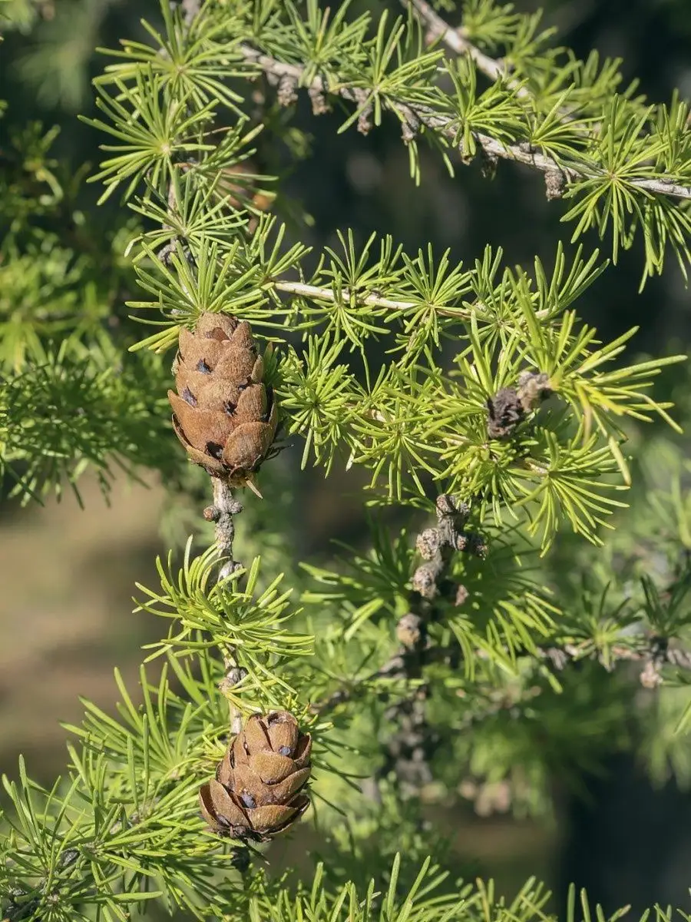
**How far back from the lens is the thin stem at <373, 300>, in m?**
0.256 m

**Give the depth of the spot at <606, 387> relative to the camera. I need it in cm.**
22.6 cm

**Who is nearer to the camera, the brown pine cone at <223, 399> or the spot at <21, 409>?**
the brown pine cone at <223, 399>

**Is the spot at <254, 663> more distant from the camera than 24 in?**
nope

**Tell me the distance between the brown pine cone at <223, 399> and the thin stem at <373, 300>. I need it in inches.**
1.6 in

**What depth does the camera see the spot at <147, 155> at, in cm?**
26.0 cm

